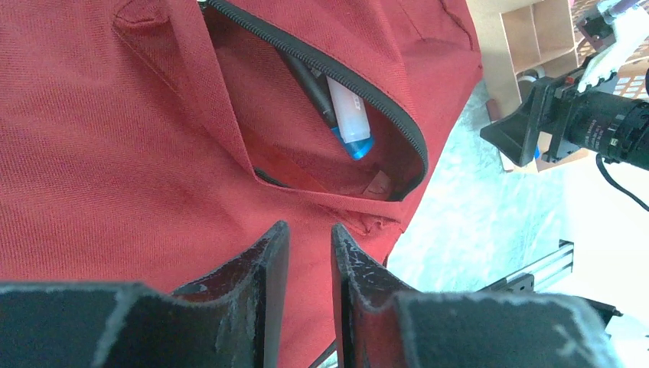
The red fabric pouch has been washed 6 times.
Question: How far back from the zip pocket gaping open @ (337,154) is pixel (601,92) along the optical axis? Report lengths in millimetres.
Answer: My estimate is 77 mm.

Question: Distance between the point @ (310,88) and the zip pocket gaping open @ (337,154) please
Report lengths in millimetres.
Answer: Around 54 mm.

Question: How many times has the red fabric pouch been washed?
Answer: 6 times

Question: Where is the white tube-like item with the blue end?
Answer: inside the open red pouch

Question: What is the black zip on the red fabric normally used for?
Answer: It is used to open and close the pouch.

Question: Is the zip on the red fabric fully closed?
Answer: no, it is open

